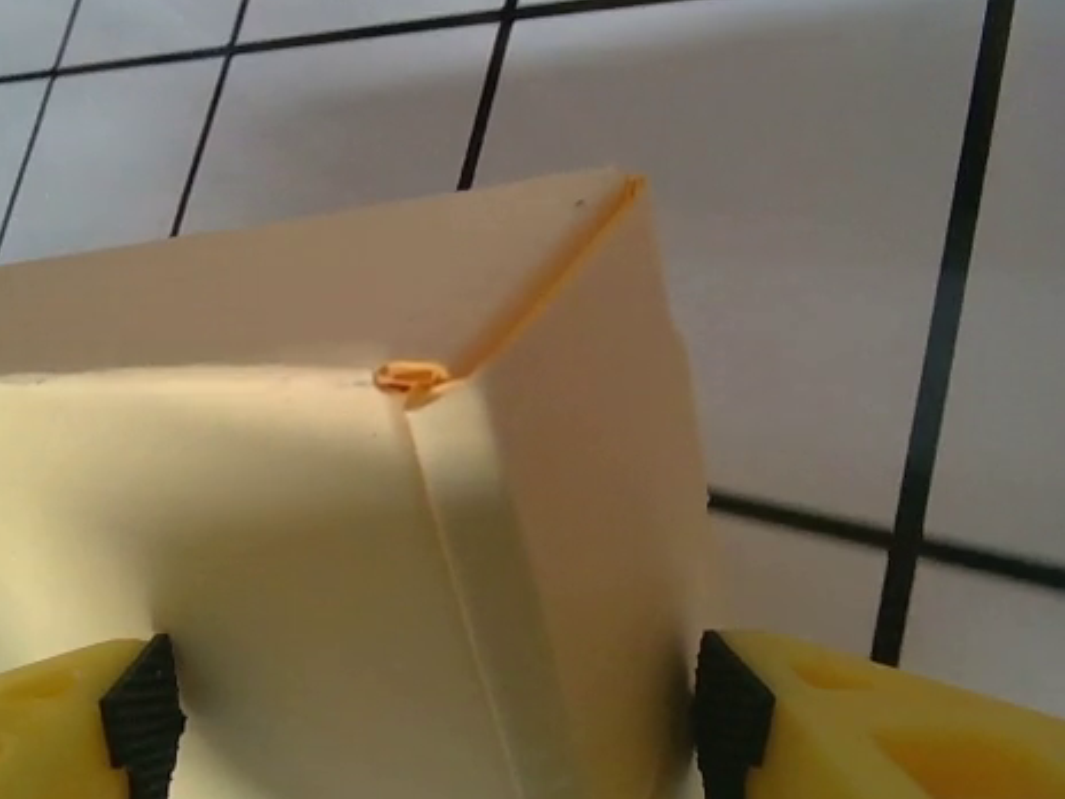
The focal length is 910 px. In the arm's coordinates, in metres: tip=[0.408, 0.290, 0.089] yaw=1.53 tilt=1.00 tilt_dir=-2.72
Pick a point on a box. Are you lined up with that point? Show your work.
Box: at (368, 570)
Spot straight below the gripper: (432, 684)
Offset right in the picture ≈ 0.011 m (as if seen from straight overhead; perspective puts the point's pixel left of the landing spot)
Offset up in the picture ≈ 0.007 m
Picture right, in the arm's axes = (cos(yaw), sin(yaw)) = (cos(1.53), sin(1.53)) = (0.041, 0.999)
Picture up, in the arm's axes = (-sin(yaw), cos(yaw)) = (-0.999, 0.041)
Move = offset right × picture right + offset up × picture up = 0.011 × (0.041, 0.999) + 0.007 × (-0.999, 0.041) = (-0.007, 0.011) m
New position = tip + move = (0.408, 0.290) + (-0.007, 0.011) = (0.401, 0.301) m
Distance to move = √((-0.007)² + 0.011²) = 0.013 m
Lined up (within 0.02 m)? 0.013 < 0.02, so yes
